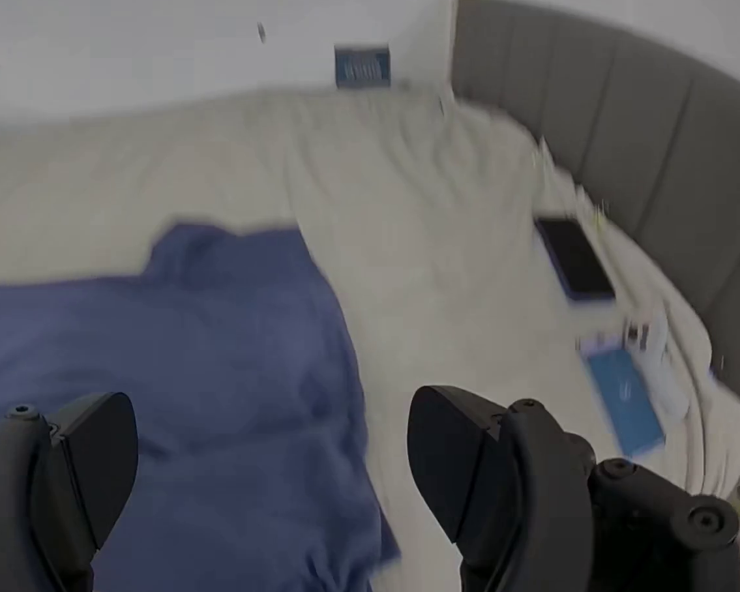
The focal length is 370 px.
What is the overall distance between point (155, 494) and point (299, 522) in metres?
0.119

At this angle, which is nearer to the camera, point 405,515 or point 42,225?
point 405,515

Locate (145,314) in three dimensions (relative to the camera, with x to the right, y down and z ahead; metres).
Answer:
(-0.250, 0.030, 0.366)

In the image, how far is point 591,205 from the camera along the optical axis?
538mm

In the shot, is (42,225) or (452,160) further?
(452,160)

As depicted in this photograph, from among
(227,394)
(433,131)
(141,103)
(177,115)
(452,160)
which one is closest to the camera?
(227,394)

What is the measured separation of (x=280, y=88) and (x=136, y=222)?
73.9 centimetres

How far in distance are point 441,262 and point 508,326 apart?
0.119 meters

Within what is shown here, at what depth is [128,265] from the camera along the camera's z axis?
412 mm

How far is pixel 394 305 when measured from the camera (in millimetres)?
424

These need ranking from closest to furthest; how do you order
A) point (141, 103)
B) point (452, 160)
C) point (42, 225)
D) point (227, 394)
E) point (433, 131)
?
point (227, 394)
point (42, 225)
point (452, 160)
point (433, 131)
point (141, 103)

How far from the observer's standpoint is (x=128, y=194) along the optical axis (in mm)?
519

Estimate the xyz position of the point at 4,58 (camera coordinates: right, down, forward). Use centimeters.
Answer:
(-118.3, -75.6, 60.7)

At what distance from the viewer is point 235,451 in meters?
0.291

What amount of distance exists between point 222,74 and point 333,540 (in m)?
1.169

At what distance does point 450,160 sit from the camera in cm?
65.1

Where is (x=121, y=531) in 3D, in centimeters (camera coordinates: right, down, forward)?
(-17.9, 20.4, 21.7)

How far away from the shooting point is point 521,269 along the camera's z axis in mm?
472

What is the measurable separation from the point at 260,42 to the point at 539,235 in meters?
0.944

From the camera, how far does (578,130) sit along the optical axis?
557 mm

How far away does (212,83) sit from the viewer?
3.056 feet

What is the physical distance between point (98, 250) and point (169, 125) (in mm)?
502

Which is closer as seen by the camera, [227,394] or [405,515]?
[405,515]
